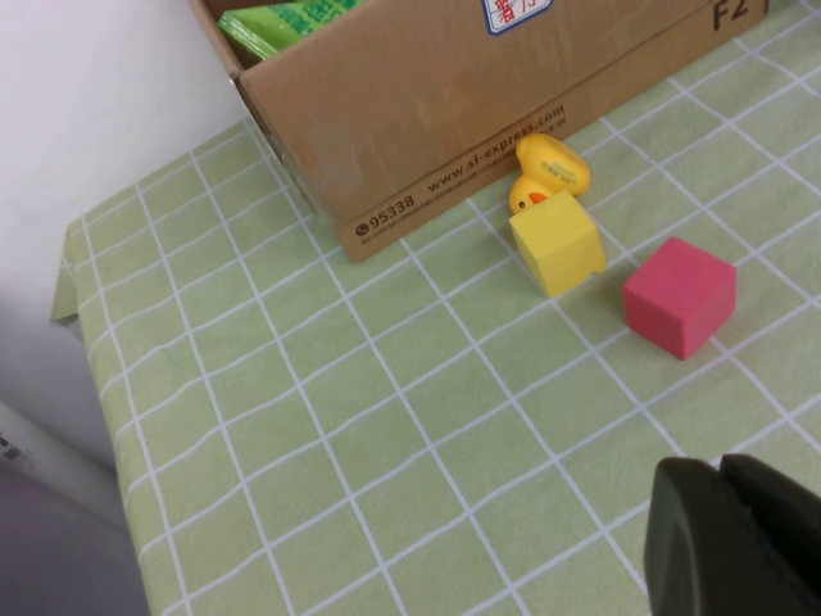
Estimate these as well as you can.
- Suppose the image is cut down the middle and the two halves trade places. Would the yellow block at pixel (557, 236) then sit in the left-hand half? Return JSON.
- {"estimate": "yes"}
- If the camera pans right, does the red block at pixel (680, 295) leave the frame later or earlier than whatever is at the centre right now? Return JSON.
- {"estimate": "later"}
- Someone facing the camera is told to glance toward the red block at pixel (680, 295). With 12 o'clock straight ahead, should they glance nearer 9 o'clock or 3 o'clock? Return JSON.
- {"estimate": "9 o'clock"}
